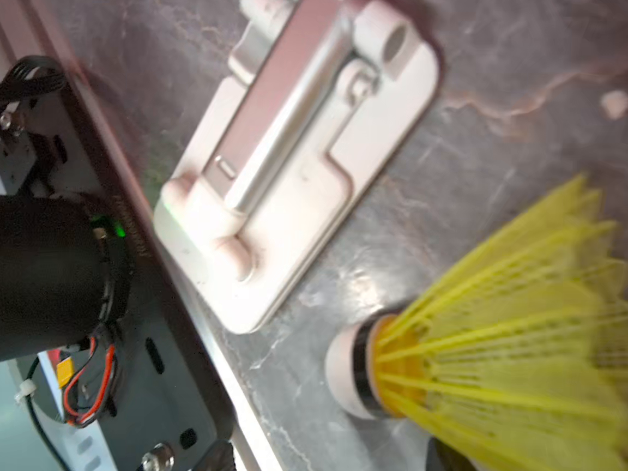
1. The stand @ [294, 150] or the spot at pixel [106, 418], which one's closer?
The stand @ [294, 150] is nearer the lens.
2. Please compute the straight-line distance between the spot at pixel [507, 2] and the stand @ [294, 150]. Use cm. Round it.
About 7 centimetres, straight-line.
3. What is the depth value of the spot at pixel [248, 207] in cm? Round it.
Looks like 12 centimetres.
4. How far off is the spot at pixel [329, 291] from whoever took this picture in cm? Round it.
That's 13 centimetres.
